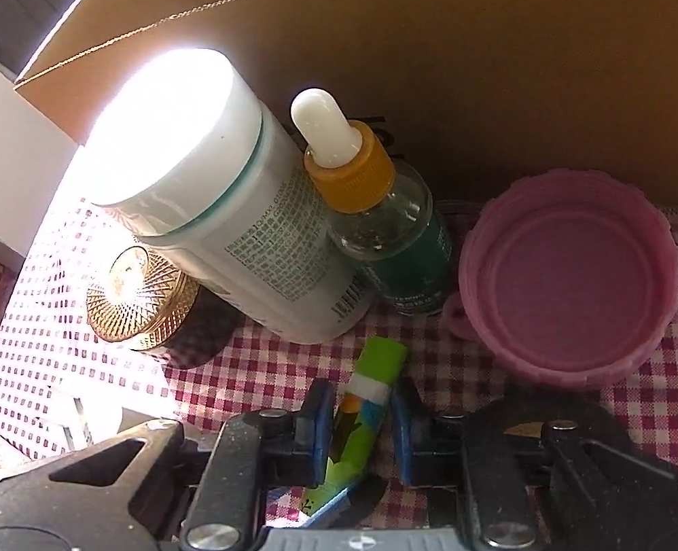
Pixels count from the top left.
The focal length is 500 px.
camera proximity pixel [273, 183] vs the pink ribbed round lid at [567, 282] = pixel [273, 183]
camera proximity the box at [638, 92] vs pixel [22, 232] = box at [638, 92]
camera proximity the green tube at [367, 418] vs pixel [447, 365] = green tube at [367, 418]
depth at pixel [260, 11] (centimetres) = 11.7
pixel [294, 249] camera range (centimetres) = 13.8
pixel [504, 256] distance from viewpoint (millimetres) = 163
